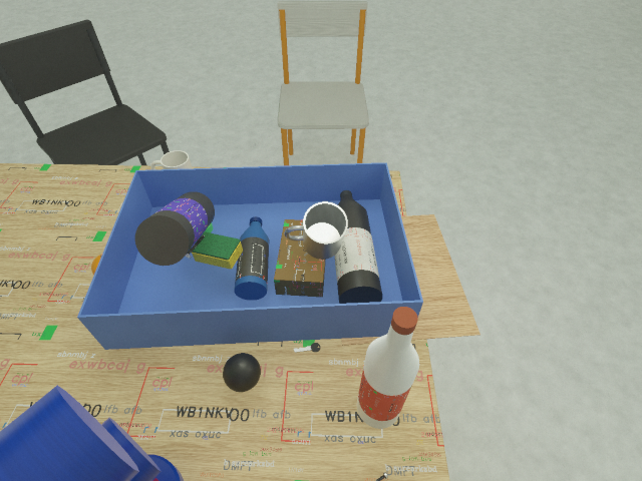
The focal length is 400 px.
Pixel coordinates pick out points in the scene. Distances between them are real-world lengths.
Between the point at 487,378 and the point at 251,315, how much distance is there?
1198mm

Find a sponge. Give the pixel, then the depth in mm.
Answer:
(218, 251), 818 mm

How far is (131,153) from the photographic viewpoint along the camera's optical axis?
5.714 feet

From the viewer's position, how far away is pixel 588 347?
1.635 meters

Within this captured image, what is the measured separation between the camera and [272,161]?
2443 mm

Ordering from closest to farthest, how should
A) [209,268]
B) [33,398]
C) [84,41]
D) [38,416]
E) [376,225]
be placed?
[38,416]
[33,398]
[209,268]
[376,225]
[84,41]

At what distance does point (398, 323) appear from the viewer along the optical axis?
0.480 meters

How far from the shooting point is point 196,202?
804 millimetres

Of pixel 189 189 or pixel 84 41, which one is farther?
pixel 84 41

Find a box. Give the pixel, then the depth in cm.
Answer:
(297, 267), 84.1 cm

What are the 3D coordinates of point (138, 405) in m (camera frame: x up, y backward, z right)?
(-0.291, -0.710, -0.321)

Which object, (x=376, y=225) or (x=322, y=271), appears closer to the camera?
(x=322, y=271)

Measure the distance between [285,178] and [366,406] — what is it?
56.9 cm

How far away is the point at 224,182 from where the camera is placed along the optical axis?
99.2cm

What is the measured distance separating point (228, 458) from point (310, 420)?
5.73 inches

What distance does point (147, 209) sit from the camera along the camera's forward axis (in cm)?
100.8

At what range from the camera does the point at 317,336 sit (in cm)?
78.4

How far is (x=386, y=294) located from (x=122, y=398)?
542 millimetres

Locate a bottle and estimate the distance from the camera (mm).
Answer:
[253, 263], 834 mm

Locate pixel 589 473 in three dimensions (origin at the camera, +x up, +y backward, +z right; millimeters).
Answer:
(-773, -1333, 889)
